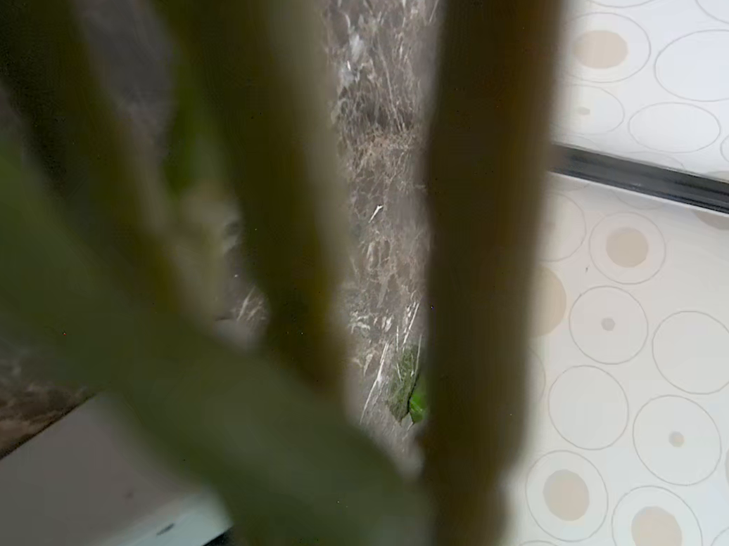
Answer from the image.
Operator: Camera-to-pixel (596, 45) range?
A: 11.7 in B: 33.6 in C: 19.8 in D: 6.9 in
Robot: C
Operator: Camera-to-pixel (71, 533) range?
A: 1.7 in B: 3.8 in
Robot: B
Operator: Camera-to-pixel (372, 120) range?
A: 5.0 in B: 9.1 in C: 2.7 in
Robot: B
